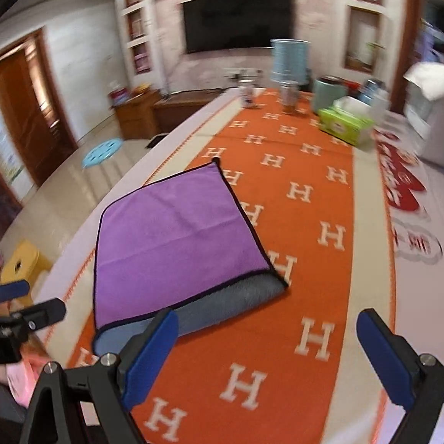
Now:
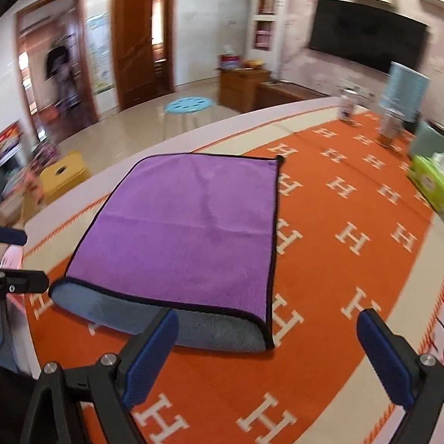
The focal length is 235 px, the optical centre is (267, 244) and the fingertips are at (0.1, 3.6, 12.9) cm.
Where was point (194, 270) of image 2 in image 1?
[202, 265]
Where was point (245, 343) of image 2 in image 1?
[268, 291]
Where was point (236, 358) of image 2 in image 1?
[267, 306]
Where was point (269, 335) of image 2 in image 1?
[281, 278]
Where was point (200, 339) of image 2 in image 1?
[237, 306]
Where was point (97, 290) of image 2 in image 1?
[131, 321]
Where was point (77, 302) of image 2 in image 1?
[120, 341]
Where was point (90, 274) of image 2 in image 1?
[118, 314]
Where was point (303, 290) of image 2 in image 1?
[285, 241]
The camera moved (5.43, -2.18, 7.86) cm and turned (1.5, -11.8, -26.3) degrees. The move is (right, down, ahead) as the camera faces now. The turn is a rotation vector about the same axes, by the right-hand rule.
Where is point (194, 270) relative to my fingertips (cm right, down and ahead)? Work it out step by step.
Same point in image 1: (202, 265)
Lens distortion: small
Without the rotation = (202, 265) rotated by (-1.5, 11.8, 26.3) degrees = (247, 251)
Shift in x = 247 - 194 = 53 px
Pixels from centre = 247 - 267 = -20 px
Depth = (focal length · move right - pixels from centre · move ahead) / shift = (235 · 5.43 - (-20) · 7.86) / 53 = (1276.05 - (-157.2)) / 53 = 1433.25 / 53 = 27.0 cm
Right of the camera ≈ -8.8 cm
Down from the camera ≈ 3.2 cm
From the fingertips = (right, down, depth) - fingertips = (-8.8, 3.2, 27.0) - (0.1, 3.6, 12.9) = (-8.9, -0.4, 14.1) cm
Would closing now pinch that exact spot? no
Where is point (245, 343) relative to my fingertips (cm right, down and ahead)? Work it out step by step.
Same point in image 1: (268, 291)
Lens distortion: small
Without the rotation = (268, 291) rotated by (-1.5, 11.8, 26.3) degrees = (293, 304)
Shift in x = 293 - 245 = 48 px
Pixels from centre = 293 - 267 = 26 px
Depth = (focal length · move right - pixels from centre · move ahead) / shift = (235 · 5.43 - 26 · 7.86) / 48 = (1276.05 - 204.36) / 48 = 1071.69 / 48 = 22.3 cm
Right of the camera ≈ -2.3 cm
Down from the camera ≈ 10.1 cm
From the fingertips = (right, down, depth) - fingertips = (-2.3, 10.1, 22.3) - (0.1, 3.6, 12.9) = (-2.4, 6.5, 9.4) cm
Would closing now pinch that exact spot? no
